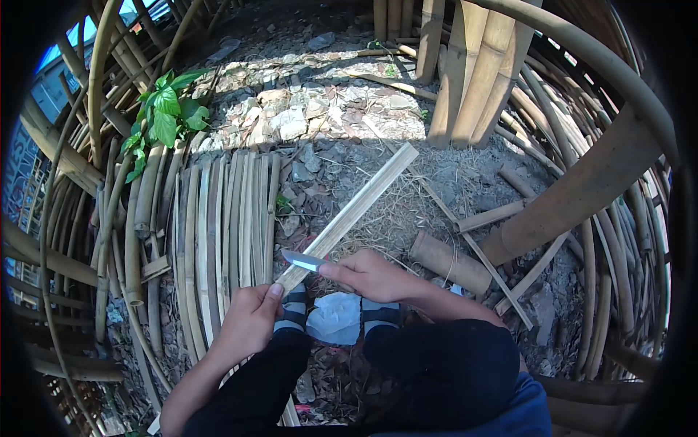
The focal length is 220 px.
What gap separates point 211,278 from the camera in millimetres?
578

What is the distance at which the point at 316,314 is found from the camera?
59.0cm

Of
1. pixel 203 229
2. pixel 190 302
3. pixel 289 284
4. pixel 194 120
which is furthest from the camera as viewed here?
pixel 194 120

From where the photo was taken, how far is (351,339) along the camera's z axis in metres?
0.58

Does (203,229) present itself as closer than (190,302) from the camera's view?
No

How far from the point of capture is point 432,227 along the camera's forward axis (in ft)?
2.22

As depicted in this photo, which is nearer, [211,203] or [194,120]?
[211,203]

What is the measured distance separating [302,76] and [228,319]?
46.46 inches

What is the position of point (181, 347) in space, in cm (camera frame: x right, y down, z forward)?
(-58.6, 44.3, 54.8)

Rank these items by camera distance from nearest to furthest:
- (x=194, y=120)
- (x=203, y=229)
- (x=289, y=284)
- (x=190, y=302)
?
(x=289, y=284) < (x=190, y=302) < (x=203, y=229) < (x=194, y=120)

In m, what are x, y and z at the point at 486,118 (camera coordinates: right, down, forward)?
(0.502, -0.373, 0.614)

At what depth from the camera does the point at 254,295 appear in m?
0.25

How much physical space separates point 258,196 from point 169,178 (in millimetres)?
514

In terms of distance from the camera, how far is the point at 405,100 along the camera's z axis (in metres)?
0.91

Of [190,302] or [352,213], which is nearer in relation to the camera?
[352,213]

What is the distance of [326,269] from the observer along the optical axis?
0.28m

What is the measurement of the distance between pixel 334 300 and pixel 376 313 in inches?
5.21

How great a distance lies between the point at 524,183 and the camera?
0.65 metres

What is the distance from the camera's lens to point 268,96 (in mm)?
951

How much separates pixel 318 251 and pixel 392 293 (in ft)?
0.36

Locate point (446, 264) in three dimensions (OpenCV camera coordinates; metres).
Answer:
(0.273, 0.111, 0.557)

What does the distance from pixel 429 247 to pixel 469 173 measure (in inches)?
14.34

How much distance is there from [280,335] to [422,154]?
2.461 ft
